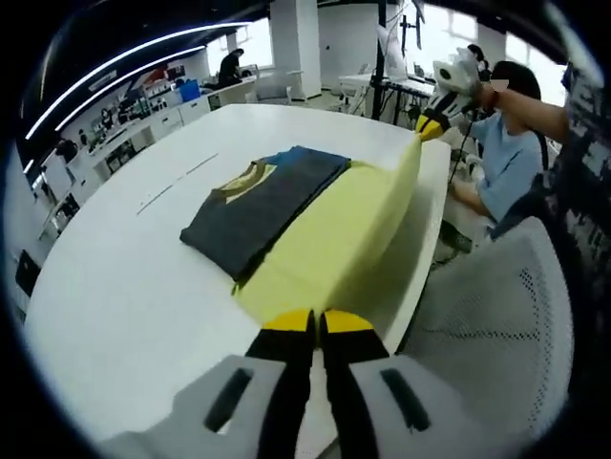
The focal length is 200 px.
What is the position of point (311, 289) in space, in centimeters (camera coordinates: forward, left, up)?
(23.2, 0.4, -7.5)

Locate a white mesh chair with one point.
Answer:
(496,325)

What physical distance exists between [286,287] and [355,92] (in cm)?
298.3

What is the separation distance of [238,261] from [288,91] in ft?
8.609

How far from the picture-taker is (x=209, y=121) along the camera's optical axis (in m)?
0.765

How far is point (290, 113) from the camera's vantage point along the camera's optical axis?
2.322 feet

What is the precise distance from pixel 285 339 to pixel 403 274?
205 millimetres

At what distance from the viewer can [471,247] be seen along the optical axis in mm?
643

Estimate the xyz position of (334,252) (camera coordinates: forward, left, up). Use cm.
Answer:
(26.7, -2.6, -3.6)

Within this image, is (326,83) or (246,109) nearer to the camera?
(246,109)

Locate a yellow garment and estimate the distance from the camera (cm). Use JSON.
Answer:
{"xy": [336, 239], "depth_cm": 28.1}

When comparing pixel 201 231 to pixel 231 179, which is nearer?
pixel 201 231

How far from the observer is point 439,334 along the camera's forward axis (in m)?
0.174

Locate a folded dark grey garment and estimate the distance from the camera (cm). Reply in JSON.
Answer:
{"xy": [260, 204], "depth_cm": 33.1}

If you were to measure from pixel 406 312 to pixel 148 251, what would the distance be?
425mm

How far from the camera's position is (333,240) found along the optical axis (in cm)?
28.0

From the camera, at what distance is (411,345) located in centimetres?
18.8

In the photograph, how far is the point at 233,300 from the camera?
224 millimetres

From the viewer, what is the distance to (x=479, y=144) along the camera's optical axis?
99.3 centimetres

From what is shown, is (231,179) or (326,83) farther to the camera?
(326,83)
